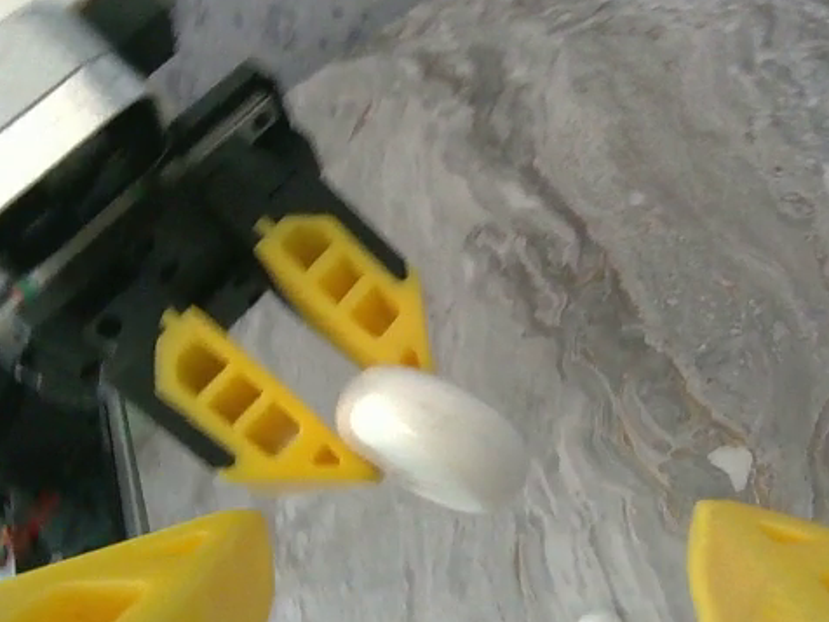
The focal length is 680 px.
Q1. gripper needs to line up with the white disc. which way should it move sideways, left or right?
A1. Left

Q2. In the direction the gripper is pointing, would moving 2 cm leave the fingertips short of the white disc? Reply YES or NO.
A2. YES

